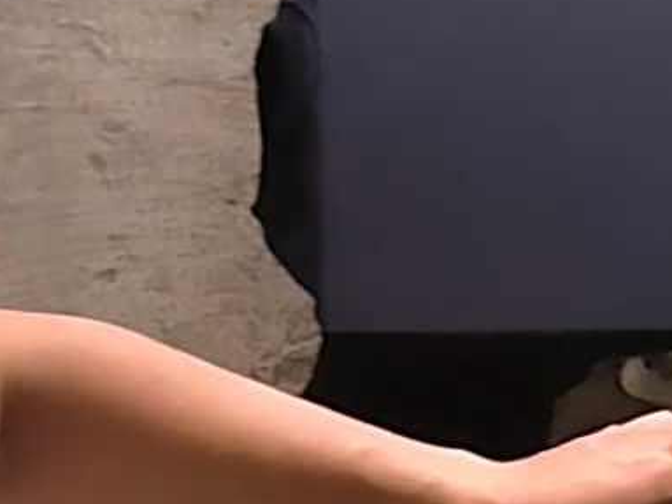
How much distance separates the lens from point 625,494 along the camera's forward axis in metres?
0.461

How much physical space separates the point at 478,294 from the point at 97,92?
4.116ft

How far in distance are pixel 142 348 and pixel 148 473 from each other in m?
0.051

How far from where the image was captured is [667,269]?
600mm

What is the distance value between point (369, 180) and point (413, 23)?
0.138m

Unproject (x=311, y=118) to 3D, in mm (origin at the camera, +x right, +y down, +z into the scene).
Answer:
(-16, -87, 654)

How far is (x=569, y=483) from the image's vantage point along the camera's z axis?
0.471 meters

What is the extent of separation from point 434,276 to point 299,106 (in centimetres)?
14.9

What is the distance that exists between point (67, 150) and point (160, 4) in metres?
0.321

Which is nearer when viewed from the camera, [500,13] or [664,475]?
[664,475]

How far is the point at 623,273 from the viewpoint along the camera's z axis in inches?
23.51

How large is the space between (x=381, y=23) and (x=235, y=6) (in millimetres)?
1140

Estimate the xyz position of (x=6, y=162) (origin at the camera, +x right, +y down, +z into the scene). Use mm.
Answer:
(-535, -149, 1656)

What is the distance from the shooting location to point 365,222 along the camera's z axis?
629 millimetres

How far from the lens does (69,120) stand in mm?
1701

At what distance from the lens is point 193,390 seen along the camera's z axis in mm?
427

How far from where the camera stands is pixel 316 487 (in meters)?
0.446

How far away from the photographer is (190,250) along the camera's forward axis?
5.199 feet

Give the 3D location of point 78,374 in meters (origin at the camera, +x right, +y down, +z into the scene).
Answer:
(-0.101, 0.047, 0.408)

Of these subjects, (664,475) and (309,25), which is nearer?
(664,475)
